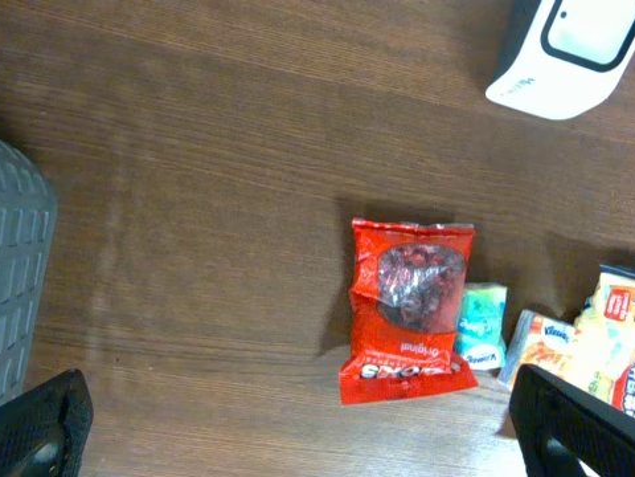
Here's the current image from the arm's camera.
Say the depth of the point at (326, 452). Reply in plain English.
The image puts the point at (326, 452) at a depth of 40.0 centimeters.

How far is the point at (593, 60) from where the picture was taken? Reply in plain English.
The camera is separated from the point at (593, 60) by 34.4 centimeters.

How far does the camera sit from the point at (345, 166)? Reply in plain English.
The estimated depth of the point at (345, 166) from the camera is 39.3 centimeters.

